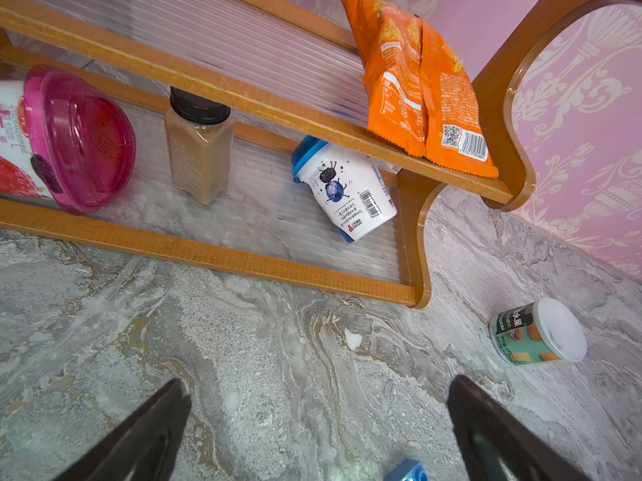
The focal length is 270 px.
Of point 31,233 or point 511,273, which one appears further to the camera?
point 511,273

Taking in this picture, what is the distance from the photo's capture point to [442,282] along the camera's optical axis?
37.3 centimetres

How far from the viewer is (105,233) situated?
22.6cm

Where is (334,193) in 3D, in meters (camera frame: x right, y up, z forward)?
(0.014, 0.047, 0.286)

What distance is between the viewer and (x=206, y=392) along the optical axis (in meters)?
0.215

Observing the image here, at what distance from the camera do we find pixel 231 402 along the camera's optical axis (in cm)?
21.9

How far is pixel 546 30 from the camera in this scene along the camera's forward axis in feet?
0.723

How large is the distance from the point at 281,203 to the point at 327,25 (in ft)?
0.563

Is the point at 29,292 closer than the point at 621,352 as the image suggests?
Yes

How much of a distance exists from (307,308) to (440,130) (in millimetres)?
194

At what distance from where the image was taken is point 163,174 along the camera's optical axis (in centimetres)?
28.3

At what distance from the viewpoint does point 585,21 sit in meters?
0.321

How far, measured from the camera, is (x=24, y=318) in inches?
7.59

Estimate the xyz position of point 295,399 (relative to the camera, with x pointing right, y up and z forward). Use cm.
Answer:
(-2.3, -13.0, 23.8)

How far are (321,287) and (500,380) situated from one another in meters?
0.255

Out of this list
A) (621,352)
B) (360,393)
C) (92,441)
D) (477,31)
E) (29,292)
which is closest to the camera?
(92,441)

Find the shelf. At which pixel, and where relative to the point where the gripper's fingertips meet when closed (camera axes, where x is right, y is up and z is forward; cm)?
(204,254), offset (-10.7, 3.7, 15.2)

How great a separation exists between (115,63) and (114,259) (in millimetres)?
152
